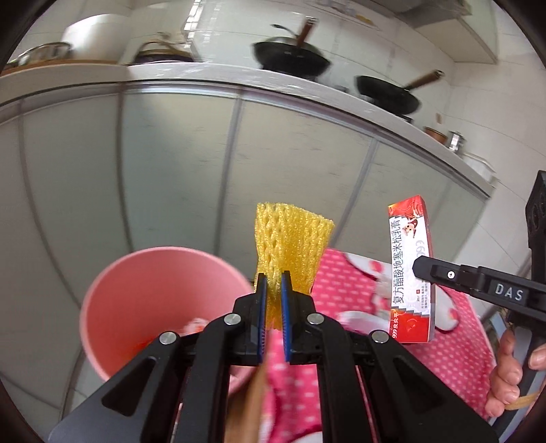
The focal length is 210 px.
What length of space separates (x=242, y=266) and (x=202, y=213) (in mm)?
257

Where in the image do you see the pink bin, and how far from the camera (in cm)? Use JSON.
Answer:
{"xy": [113, 283], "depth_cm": 21.6}

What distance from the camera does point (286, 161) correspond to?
570 mm

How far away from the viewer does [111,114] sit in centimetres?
41.3

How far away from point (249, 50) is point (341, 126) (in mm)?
739

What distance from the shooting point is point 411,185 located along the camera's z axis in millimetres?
598

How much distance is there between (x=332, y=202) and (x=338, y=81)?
0.734 meters

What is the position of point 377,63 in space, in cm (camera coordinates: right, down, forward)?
(56.9, -88.0, 78.8)

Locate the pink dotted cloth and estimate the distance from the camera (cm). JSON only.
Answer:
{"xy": [345, 286], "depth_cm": 29.7}

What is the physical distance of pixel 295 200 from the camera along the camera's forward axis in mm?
634

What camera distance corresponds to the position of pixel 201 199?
0.629 m

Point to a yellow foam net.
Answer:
(290, 245)

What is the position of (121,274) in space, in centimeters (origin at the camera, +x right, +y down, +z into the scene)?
(-21.2, 7.0, 23.2)

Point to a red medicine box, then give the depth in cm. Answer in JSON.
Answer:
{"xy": [408, 271], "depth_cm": 15.2}

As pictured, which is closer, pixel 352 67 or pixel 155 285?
pixel 155 285

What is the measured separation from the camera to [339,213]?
661mm

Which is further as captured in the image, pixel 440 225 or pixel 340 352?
pixel 440 225

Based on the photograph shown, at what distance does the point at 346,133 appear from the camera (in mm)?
522

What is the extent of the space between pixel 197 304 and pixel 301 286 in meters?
0.274

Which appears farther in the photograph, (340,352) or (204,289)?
(204,289)

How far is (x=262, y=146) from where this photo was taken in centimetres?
54.6
